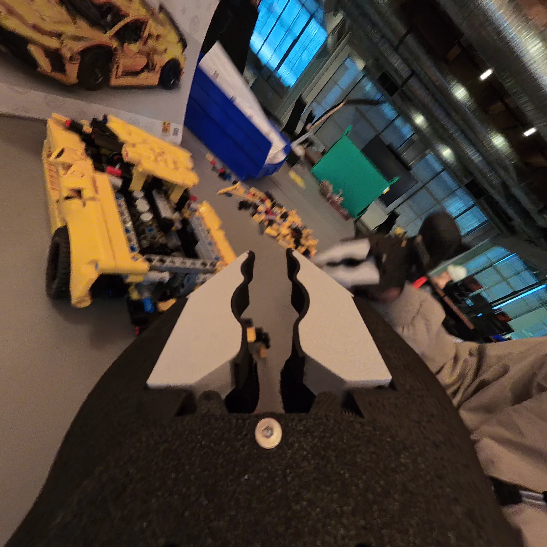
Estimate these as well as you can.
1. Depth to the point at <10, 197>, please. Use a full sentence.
Seen from the camera, the point at <10, 197> lies at a depth of 158 mm.
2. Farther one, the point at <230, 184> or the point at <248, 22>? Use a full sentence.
Ranking the point at <230, 184> and the point at <248, 22> by depth, the farther comes out as the point at <248, 22>.
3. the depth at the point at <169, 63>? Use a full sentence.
The distance between the lens and the point at <169, 63> is 300 mm.
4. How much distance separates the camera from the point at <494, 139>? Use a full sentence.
The point at <494, 139> appears at a camera distance of 3961 mm.
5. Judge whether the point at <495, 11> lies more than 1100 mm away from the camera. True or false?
True.
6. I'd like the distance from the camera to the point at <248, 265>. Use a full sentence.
The z-distance from the camera to the point at <248, 265> is 120 mm.
